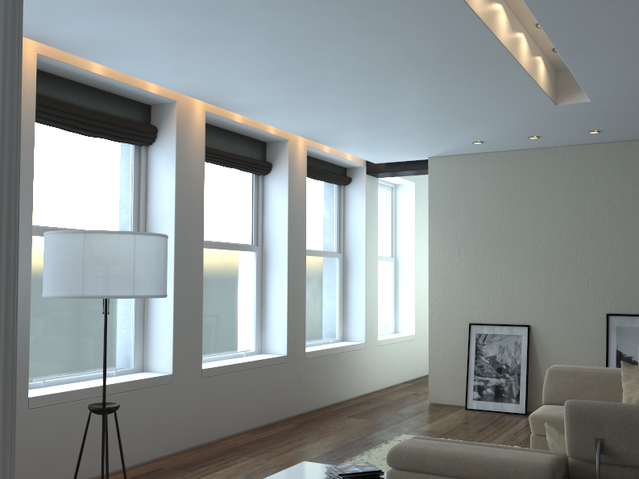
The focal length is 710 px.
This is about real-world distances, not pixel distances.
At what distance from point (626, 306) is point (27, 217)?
5.98 m

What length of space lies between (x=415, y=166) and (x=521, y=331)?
2492 mm

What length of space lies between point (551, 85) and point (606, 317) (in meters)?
2.92

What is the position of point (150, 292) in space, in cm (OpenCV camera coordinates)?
(-95, 30, 401)

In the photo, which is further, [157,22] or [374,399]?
[374,399]

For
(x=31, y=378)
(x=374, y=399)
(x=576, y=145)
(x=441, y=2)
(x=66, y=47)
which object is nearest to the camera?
(x=441, y=2)

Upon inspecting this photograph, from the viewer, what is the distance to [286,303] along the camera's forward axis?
25.1 feet

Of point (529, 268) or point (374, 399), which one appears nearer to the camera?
point (529, 268)

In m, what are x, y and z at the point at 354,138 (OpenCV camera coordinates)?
(0.38, -1.08, 7.63)

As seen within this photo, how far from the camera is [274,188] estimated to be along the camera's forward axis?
7.82 m

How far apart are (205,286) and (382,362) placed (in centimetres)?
365

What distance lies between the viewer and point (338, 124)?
698 centimetres

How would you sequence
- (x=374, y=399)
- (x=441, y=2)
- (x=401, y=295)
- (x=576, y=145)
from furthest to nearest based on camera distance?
(x=401, y=295), (x=374, y=399), (x=576, y=145), (x=441, y=2)

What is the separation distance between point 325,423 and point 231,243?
210cm

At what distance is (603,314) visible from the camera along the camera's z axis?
768 cm

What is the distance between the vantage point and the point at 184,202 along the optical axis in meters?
6.20

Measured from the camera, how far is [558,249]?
795 cm

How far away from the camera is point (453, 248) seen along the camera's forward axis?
28.0 feet

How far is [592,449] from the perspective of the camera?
3.04m

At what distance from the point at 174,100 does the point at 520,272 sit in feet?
14.3

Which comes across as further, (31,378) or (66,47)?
(31,378)

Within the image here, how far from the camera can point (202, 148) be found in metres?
6.45

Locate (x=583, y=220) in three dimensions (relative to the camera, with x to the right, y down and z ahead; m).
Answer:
(2.90, -0.21, 7.84)
